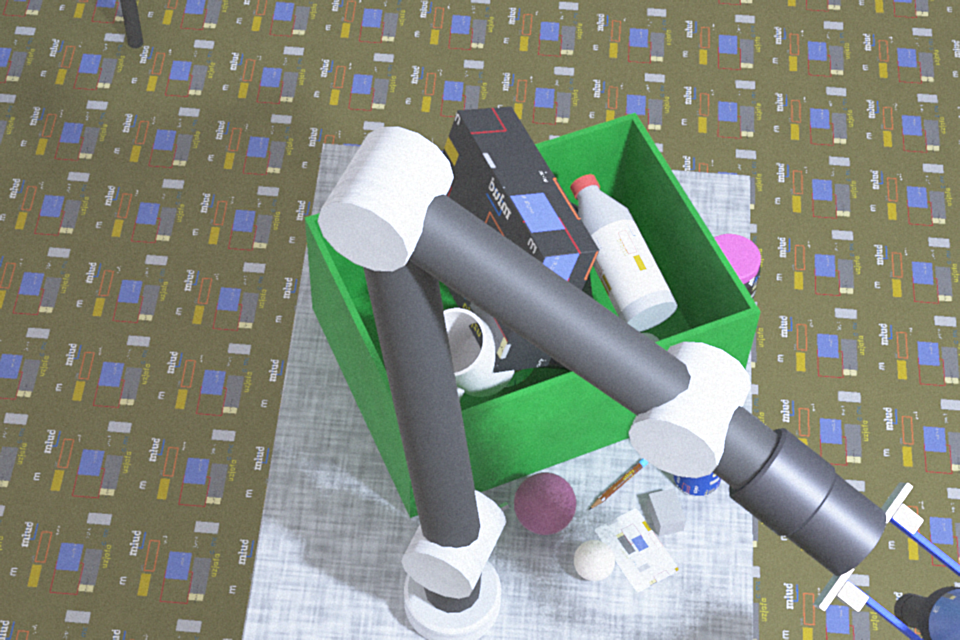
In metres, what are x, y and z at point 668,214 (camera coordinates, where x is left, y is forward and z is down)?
(-0.213, 2.117, -0.119)

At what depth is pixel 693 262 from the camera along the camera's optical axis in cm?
209.2

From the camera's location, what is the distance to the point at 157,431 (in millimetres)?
2894

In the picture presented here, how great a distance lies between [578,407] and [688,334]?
0.456 ft

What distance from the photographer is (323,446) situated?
6.781 ft

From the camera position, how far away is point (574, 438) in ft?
6.658

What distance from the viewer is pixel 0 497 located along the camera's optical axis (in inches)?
111.05

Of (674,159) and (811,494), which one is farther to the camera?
(674,159)

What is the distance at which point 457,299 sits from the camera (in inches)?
79.23

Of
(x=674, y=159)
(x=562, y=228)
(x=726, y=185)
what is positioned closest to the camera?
(x=562, y=228)

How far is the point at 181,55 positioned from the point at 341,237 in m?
1.992

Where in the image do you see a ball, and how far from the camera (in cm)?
(594,560), 194.9 cm

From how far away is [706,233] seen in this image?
2035 millimetres

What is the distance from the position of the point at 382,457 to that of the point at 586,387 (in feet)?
0.837

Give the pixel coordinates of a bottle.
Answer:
(623, 258)

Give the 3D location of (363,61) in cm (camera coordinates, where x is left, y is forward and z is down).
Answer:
(20.8, 334.6, -46.1)

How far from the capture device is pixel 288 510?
6.626 ft

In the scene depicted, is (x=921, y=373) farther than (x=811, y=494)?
Yes

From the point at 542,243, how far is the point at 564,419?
22.6 cm
